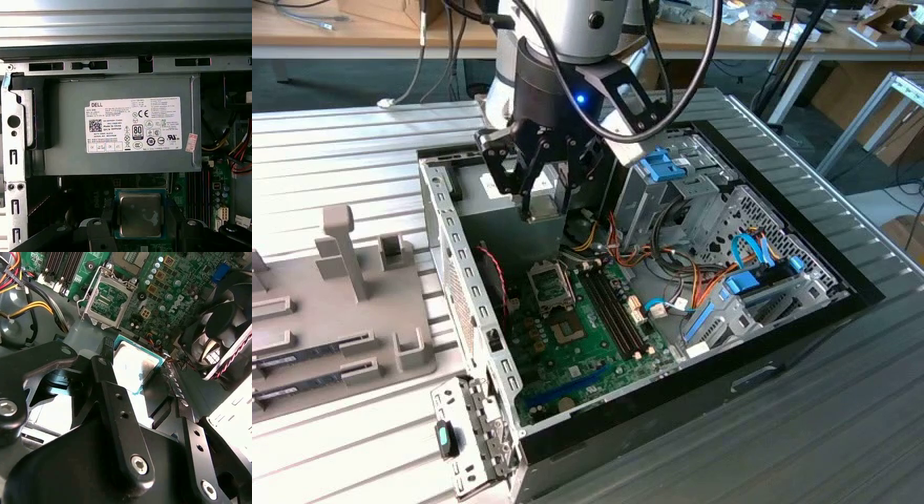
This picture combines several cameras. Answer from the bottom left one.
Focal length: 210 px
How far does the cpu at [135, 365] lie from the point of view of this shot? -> approximately 147 mm
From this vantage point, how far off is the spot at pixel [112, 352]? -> approximately 129 mm
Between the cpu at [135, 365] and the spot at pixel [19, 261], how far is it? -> approximately 195 mm
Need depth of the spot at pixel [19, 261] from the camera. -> approximately 230 mm
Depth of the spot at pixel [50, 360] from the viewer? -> approximately 93 mm
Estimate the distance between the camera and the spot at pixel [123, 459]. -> approximately 62 mm
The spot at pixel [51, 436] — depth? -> approximately 198 mm
